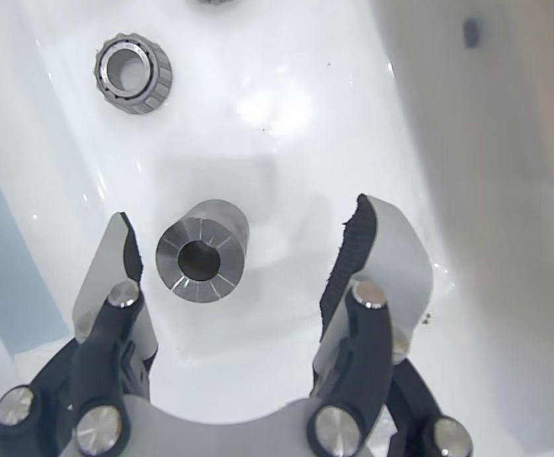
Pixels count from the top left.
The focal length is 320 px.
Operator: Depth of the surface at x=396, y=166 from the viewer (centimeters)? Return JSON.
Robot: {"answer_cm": 17.0}
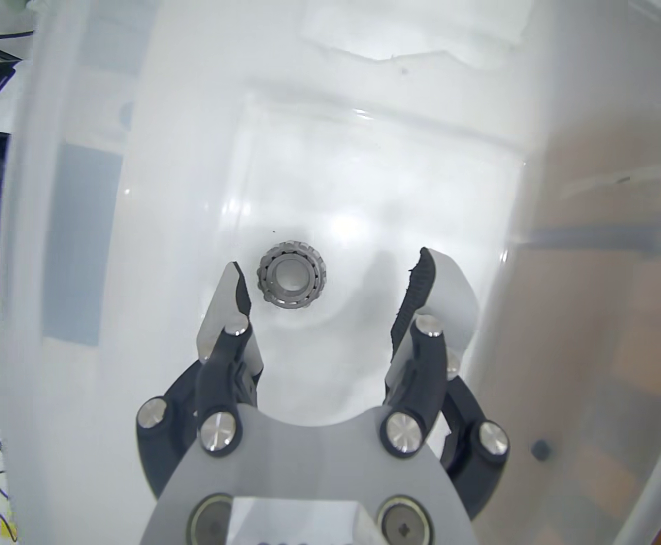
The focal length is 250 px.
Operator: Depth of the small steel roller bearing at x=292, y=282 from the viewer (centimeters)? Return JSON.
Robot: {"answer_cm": 13.5}
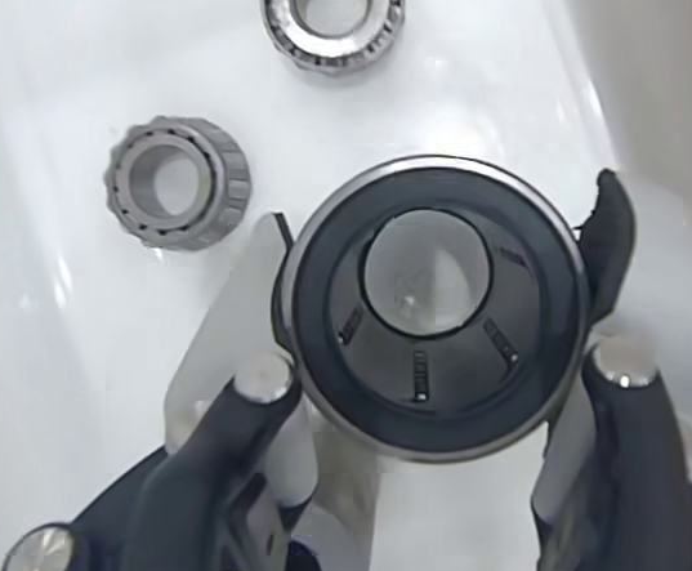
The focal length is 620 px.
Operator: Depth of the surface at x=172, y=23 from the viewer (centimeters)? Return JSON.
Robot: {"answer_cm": 17.8}
